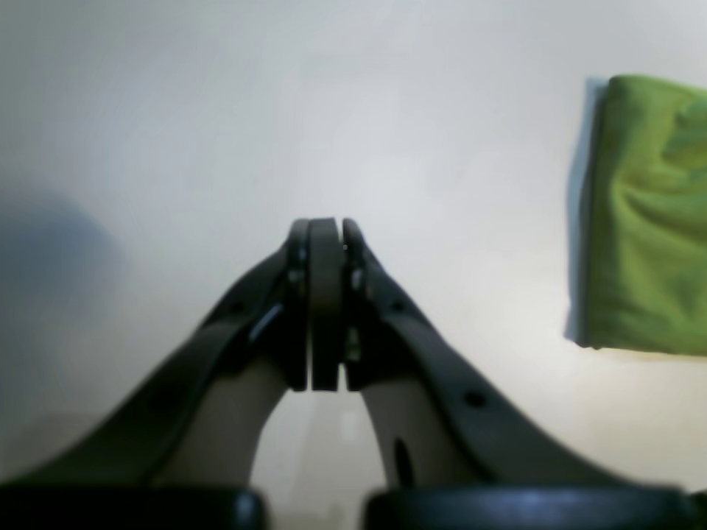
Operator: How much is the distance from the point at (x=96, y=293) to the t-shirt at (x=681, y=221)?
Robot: around 29.9 cm
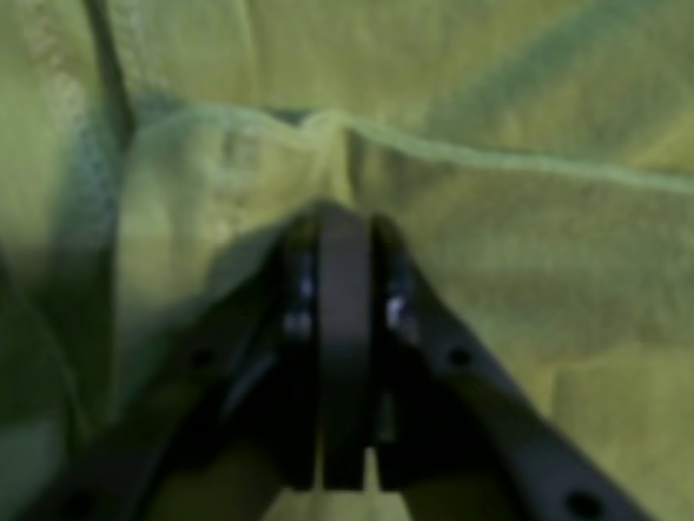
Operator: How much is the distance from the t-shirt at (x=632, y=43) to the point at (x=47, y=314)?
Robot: around 12.1 cm
